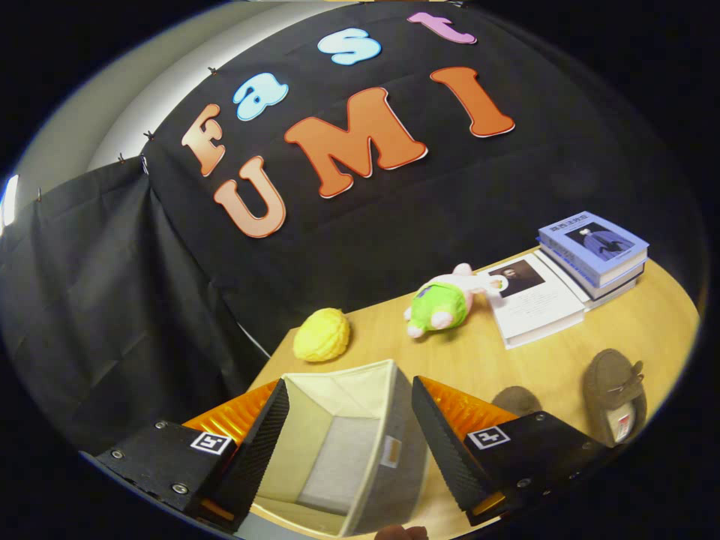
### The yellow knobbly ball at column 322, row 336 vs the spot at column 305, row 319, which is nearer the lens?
The yellow knobbly ball at column 322, row 336

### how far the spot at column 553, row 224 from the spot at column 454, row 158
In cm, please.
34.1 centimetres

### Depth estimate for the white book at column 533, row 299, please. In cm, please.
38.5 centimetres

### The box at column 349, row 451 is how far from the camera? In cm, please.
29.0 centimetres

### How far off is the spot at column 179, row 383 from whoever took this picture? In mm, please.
677 millimetres

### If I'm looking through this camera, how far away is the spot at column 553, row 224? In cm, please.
44.6 centimetres

